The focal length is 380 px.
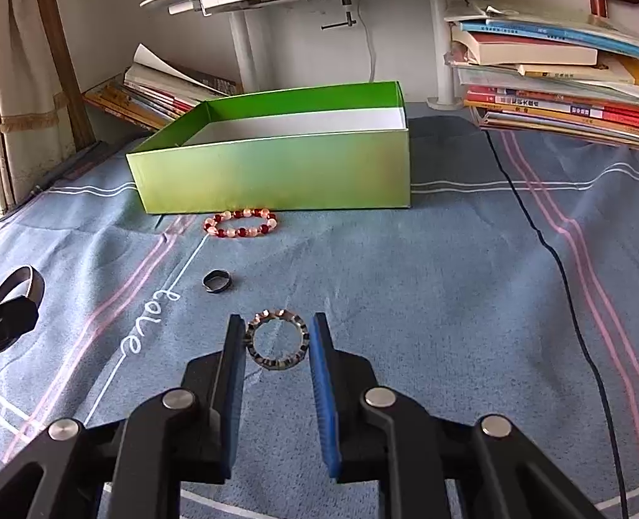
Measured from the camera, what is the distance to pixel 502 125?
0.445 meters

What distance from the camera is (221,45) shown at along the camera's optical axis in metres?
0.645

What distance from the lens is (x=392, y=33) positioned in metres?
0.586

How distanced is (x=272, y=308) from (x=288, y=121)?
1.069 ft

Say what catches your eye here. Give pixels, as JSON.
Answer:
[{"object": "small dark beaded bracelet", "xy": [276, 341]}]

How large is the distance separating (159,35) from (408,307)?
0.741 metres

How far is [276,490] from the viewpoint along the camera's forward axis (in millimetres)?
151

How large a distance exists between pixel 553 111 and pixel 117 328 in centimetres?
54.4

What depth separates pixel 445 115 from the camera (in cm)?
50.3

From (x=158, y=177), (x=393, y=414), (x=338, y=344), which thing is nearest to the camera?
(x=393, y=414)

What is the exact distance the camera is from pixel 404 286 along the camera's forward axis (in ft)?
0.834

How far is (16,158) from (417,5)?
0.718 m

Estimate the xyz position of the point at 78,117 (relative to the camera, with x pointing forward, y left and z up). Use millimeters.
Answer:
(558, 433, 253)

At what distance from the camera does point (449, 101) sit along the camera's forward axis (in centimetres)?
58.2

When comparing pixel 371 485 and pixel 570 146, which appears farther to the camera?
pixel 570 146

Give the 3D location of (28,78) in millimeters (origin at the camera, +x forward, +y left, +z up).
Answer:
(422, 453, 281)

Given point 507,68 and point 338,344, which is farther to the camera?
point 507,68

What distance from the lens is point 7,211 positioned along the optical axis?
467 mm
